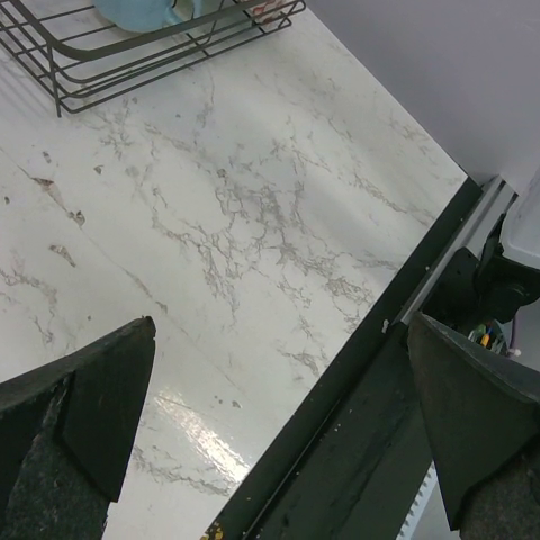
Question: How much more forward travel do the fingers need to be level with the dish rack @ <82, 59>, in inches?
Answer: 10.5

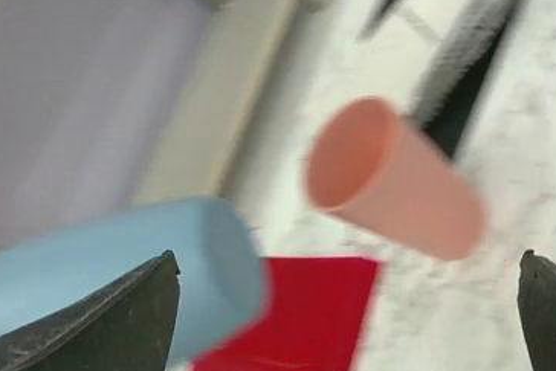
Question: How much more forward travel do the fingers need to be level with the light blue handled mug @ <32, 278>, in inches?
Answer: 1.5

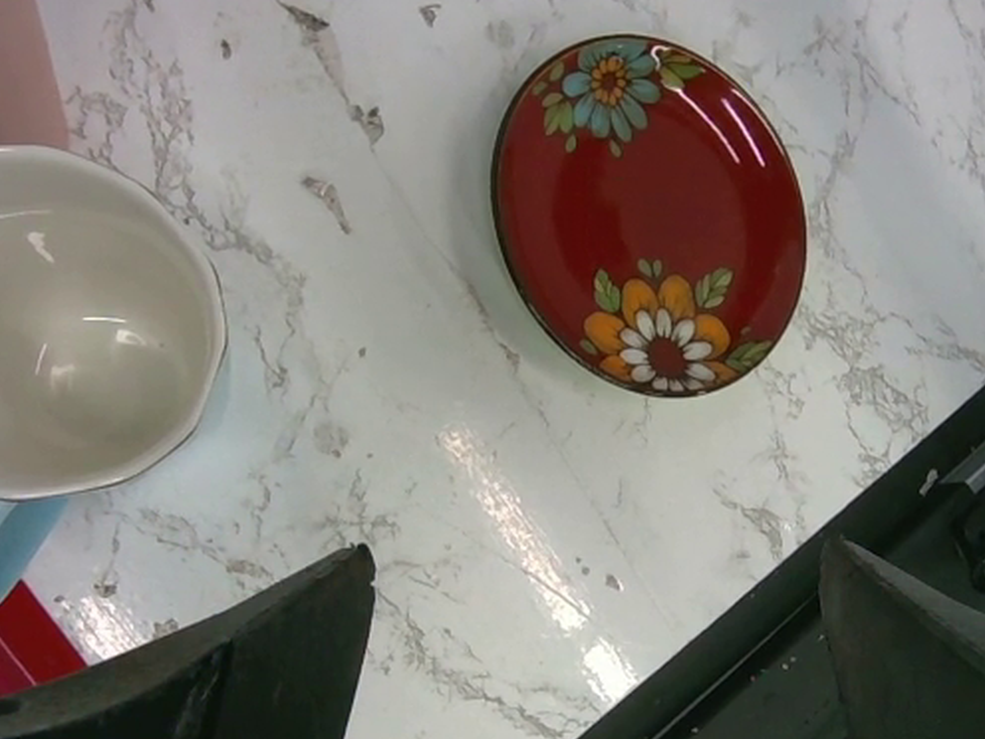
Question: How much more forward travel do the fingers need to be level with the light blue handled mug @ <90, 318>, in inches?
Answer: 5.3

